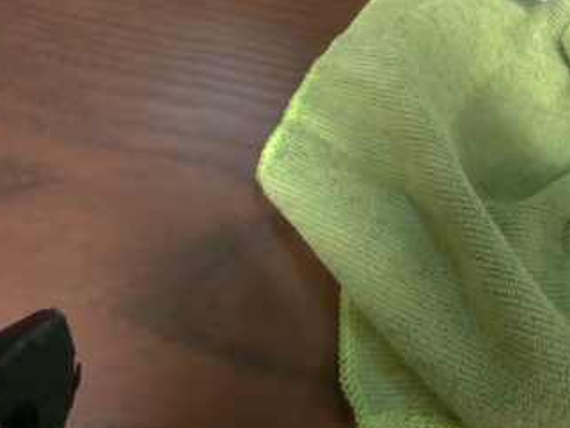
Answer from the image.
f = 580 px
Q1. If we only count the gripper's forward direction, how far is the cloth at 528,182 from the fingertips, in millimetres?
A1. 116 mm along the approach axis.

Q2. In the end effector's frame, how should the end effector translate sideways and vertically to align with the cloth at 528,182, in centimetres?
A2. It's 6.8 cm right and 3.0 cm down in the gripper's frame.

